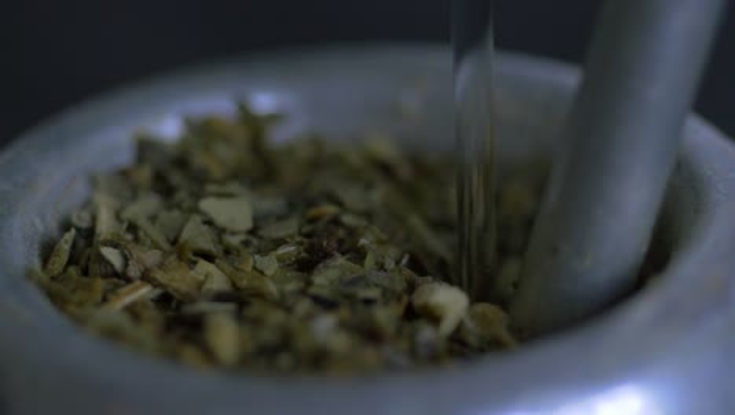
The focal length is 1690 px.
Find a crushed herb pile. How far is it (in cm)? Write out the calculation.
Pixel: (278, 253)
Opposite edges: (57, 244), (519, 268)
Apparent size = √((519 − 57)² + (268 − 244)²) = 463 px
True size ≈ 4.3 cm
Depth = focal length × true size / apparent size = 1690 × 4.3 / 463 = 15.7 cm
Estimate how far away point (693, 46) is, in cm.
14.0
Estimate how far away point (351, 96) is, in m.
0.19
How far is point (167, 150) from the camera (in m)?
0.18
